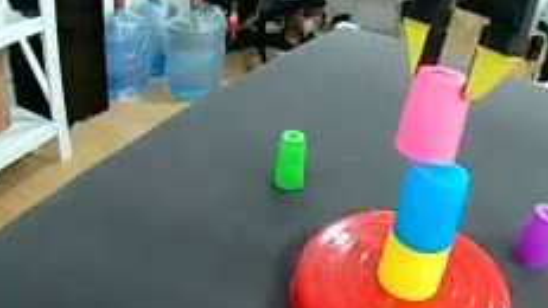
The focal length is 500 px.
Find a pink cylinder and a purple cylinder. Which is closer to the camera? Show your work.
Pink cylinder: pixel (430, 129), depth ≈ 30.2 cm
Purple cylinder: pixel (546, 223), depth ≈ 42.1 cm
Depths: 30.2 < 42.1
Closer: pink cylinder
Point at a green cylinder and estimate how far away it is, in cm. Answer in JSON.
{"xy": [292, 140], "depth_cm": 46.5}
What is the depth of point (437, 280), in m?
0.360
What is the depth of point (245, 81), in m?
0.681
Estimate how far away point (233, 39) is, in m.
2.326
